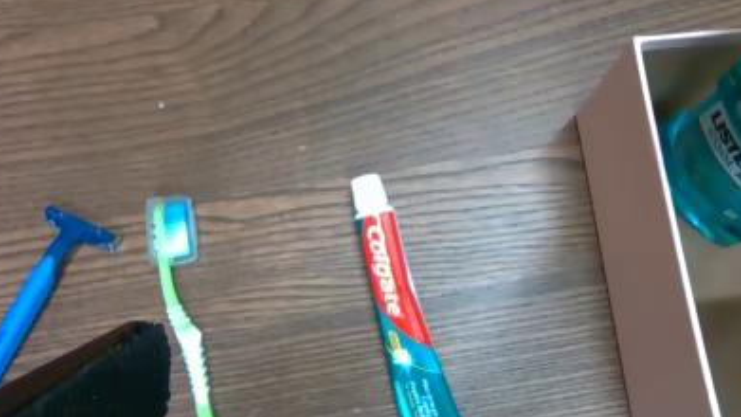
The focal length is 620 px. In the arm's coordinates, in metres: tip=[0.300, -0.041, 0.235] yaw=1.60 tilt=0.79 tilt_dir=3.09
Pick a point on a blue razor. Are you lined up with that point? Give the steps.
Blue razor: pixel (25, 309)
Going straight down, the gripper lands at: (420, 351)
Error right in the picture ≈ -0.199 m
Error up in the picture ≈ 0.018 m
Picture right, in the arm's axes = (cos(yaw), sin(yaw)) = (cos(1.60), sin(1.60)) = (-0.029, 1.000)
Picture up, in the arm's axes = (-sin(yaw), cos(yaw)) = (-1.000, -0.029)
Move = error right × picture right + error up × picture up = -0.199 × (-0.029, 1.000) + 0.018 × (-1.000, -0.029) = (-0.012, -0.200) m
Target = tip + move = (0.300, -0.041) + (-0.012, -0.200) = (0.288, -0.241) m
Length of the move = √((-0.012)² + (-0.200)²) = 0.200 m
Lined up (within 0.02 m)? 0.200 ≥ 0.02, so no
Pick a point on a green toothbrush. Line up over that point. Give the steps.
Green toothbrush: pixel (186, 338)
Going straight down, the gripper lands at: (420, 351)
Error right in the picture ≈ -0.120 m
Error up in the picture ≈ 0.006 m
Picture right, in the arm's axes = (cos(yaw), sin(yaw)) = (cos(1.60), sin(1.60)) = (-0.029, 1.000)
Picture up, in the arm's axes = (-sin(yaw), cos(yaw)) = (-1.000, -0.029)
Move = error right × picture right + error up × picture up = -0.120 × (-0.029, 1.000) + 0.006 × (-1.000, -0.029) = (-0.003, -0.120) m
Target = tip + move = (0.300, -0.041) + (-0.003, -0.120) = (0.297, -0.161) m
Length of the move = √((-0.003)² + (-0.120)²) = 0.120 m
Lined up before moving (within 0.02 m)? 0.120 ≥ 0.02, so no
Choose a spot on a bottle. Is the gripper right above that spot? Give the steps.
Bottle: pixel (738, 158)
Going straight down, the gripper lands at: (420, 351)
Error right in the picture ≈ 0.131 m
Error up in the picture ≈ 0.080 m
Picture right, in the arm's axes = (cos(yaw), sin(yaw)) = (cos(1.60), sin(1.60)) = (-0.029, 1.000)
Picture up, in the arm's axes = (-sin(yaw), cos(yaw)) = (-1.000, -0.029)
Move = error right × picture right + error up × picture up = 0.131 × (-0.029, 1.000) + 0.080 × (-1.000, -0.029) = (-0.084, 0.129) m
Target = tip + move = (0.300, -0.041) + (-0.084, 0.129) = (0.216, 0.088) m
Length of the move = √((-0.084)² + 0.129²) = 0.154 m
Lined up (within 0.02 m)? 0.154 ≥ 0.02, so no
